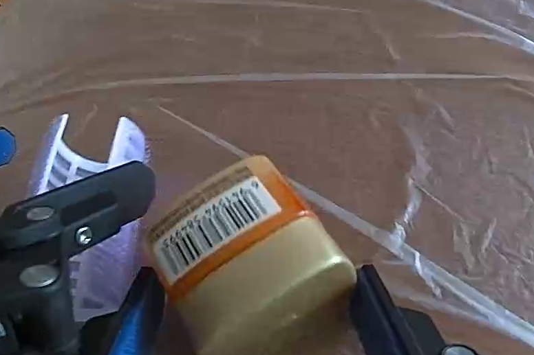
[request] Could you estimate the x, y, z coordinates of the orange barcode label relative to the camera? I'd like them in inches, and the axes are x forward, y right, z up.
[reply] (4.0, -0.4, -0.5)
